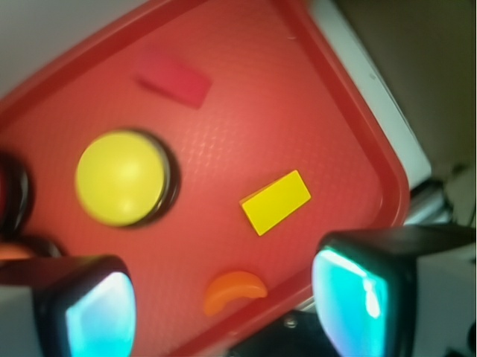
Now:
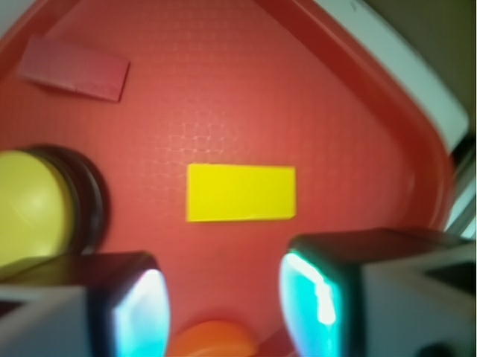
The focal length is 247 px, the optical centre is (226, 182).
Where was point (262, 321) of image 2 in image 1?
[271, 276]
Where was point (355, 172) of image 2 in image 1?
[348, 190]
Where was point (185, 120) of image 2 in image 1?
[245, 132]
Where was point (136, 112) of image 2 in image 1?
[211, 119]
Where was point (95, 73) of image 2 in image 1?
[187, 84]
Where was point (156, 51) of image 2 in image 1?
[232, 78]
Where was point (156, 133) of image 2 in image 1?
[223, 137]
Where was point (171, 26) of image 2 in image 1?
[246, 61]
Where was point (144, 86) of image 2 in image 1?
[220, 102]
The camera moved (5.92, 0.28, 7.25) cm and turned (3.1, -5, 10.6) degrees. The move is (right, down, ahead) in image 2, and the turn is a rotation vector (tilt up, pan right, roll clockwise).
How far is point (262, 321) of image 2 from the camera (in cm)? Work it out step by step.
Match in image 1: (271, 276)
Lens distortion: small
With the camera's turn undone = (271, 276) rotated by (-3.1, 5, -10.6) degrees = (314, 282)
Disparity in x = 314 − 262 = 52 px
Pixels from centre = 314 − 226 = 88 px
Depth = (focal length × move right − pixels from centre × move ahead) / disparity = (247 × 5.92 − 88 × 7.25) / 52 = (1462.24 − 638) / 52 = 824.24 / 52 = 15.9 cm
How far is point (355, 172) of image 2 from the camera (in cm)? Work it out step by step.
Match in image 1: (348, 190)
Lens distortion: small
With the camera's turn undone = (348, 190) rotated by (-3.1, 5, -10.6) degrees = (377, 178)
Disparity in x = 377 − 355 = 22 px
Pixels from centre = 377 − 226 = 151 px
Depth = (focal length × move right − pixels from centre × move ahead) / disparity = (247 × 5.92 − 151 × 7.25) / 22 = (1462.24 − 1094.75) / 22 = 367.49 / 22 = 16.7 cm
